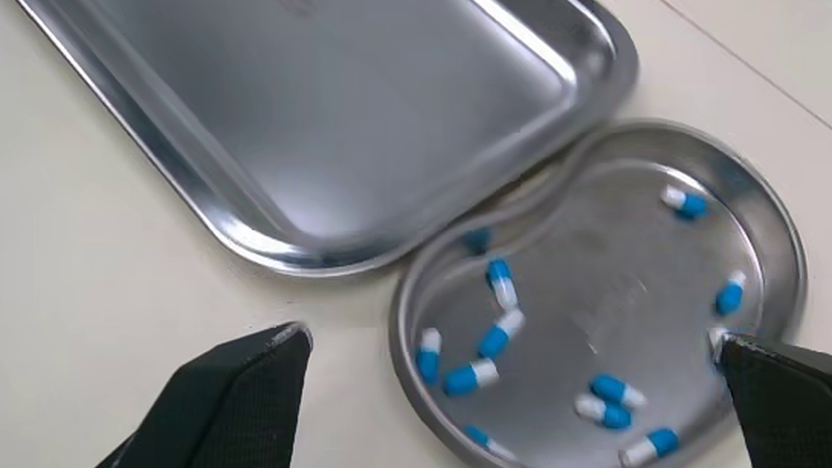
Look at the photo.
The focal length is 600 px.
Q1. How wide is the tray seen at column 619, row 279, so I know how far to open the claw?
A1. Looks like 11.0 cm.

